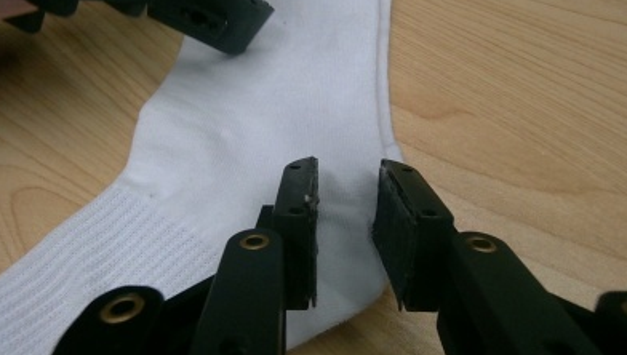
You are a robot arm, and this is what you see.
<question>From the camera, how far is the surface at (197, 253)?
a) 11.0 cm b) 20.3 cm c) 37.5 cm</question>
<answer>a)</answer>
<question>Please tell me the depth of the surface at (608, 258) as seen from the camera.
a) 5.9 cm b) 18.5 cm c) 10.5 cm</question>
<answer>c)</answer>
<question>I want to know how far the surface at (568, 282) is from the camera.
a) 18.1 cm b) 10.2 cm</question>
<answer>b)</answer>
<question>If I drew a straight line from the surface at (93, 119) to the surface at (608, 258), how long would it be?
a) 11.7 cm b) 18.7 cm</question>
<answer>b)</answer>
